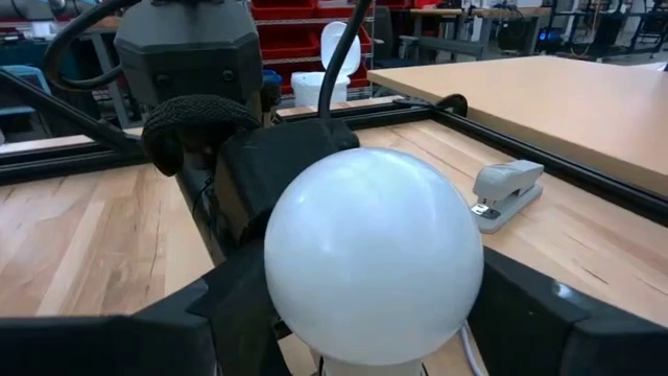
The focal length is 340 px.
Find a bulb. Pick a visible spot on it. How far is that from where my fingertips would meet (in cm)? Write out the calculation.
Where the fingertips would meet: at (366, 245), depth: about 10.9 cm
Bulb: at (374, 245), depth: about 7.2 cm
Ahead = object depth - fingertip depth = 7.2 - 10.9 = -3.7 cm
Right of the fingertips: about -0.2 cm
Down from the fingertips: about -0.6 cm
Total distance = sqrt(ahead^2 + right^2 + down^2) = sqrt((-3.7)^2 + (-0.2)^2 + (-0.6)^2) = 3.8 cm
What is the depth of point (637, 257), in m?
0.270
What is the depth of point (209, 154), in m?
0.149
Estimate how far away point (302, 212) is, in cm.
8.0
